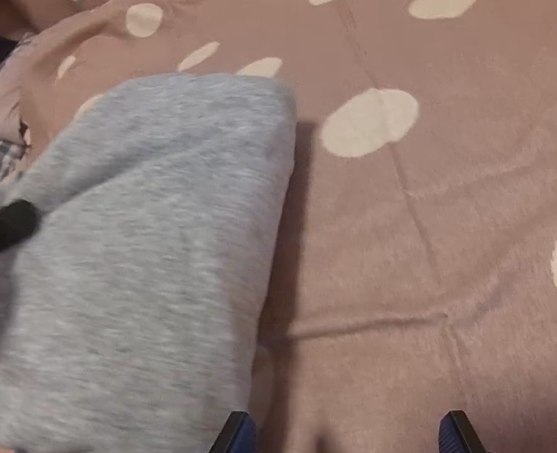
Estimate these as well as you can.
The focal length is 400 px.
[request] depth of the spot at pixel (414, 223)
Measure in meters. Number only.
[reply] 0.177
[request] Camera distance of the spot at pixel (264, 444)? Measure in meters. Number only.
[reply] 0.150
[request] Taking depth into account, what's the distance between the spot at pixel (483, 58) and the spot at pixel (253, 280)? Measure in meters. Number only.
[reply] 0.218
[request] For this photo, is the spot at pixel (307, 70) or the spot at pixel (483, 58) closer to the camera?
[reply] spot at pixel (483, 58)
[request] What's the camera depth reading for the spot at pixel (253, 280)? Measure in meters. Number only.
[reply] 0.159
[request] what is distance of the spot at pixel (355, 95) to the camera
Measure in meters. Number only.
[reply] 0.272
[request] What depth would a depth sensor at the camera report for the spot at pixel (82, 172)? Measure in meters. Number only.
[reply] 0.189
